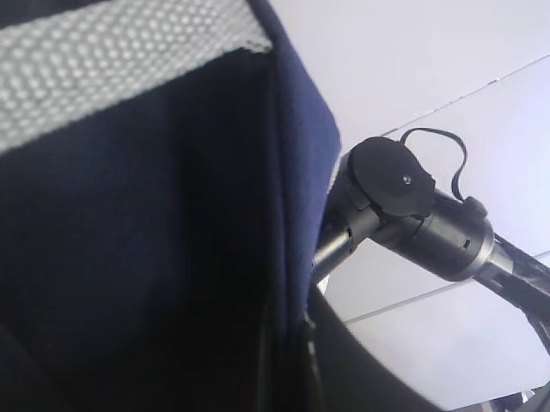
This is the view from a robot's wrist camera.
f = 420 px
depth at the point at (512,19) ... 68.7cm
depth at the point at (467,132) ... 76.9cm
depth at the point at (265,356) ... 7.7cm
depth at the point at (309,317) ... 9.0cm
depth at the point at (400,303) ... 98.0cm
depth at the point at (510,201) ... 79.0cm
